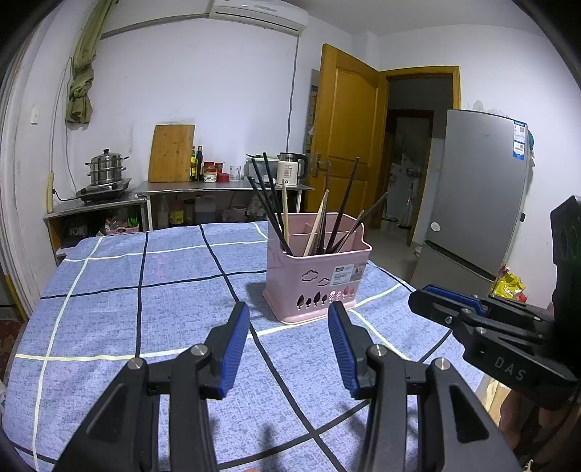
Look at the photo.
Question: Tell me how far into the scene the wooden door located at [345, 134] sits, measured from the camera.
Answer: About 1.61 m from the camera.

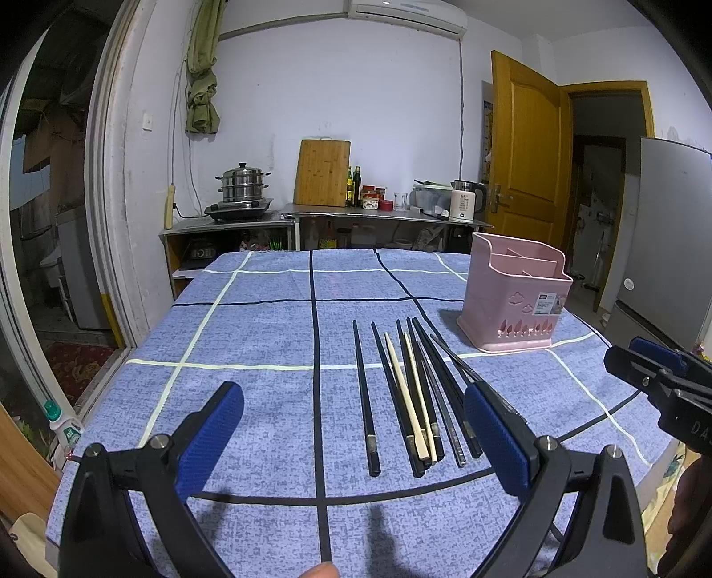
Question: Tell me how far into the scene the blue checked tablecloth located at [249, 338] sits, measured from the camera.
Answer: About 0.33 m from the camera.

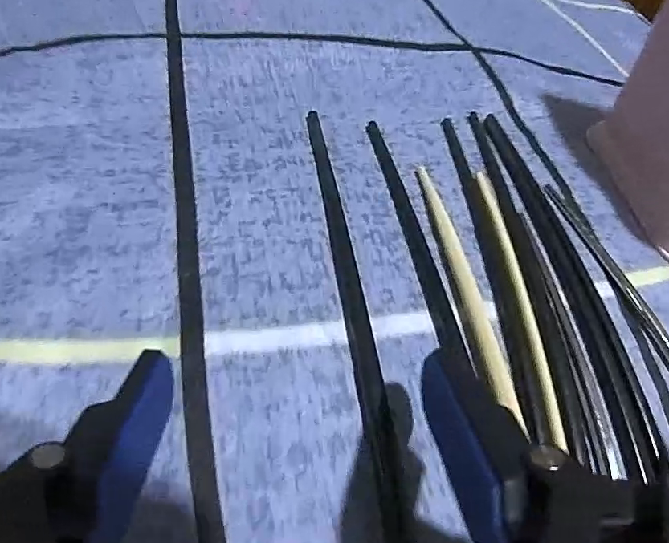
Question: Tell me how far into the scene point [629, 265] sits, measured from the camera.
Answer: About 0.19 m from the camera.

